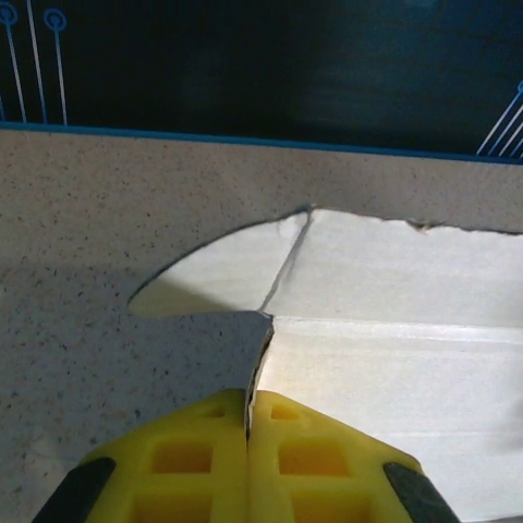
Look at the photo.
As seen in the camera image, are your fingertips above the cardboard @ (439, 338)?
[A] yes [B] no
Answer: B
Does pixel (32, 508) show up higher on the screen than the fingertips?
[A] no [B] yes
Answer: A
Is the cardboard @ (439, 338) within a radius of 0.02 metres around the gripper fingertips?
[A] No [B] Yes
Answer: A
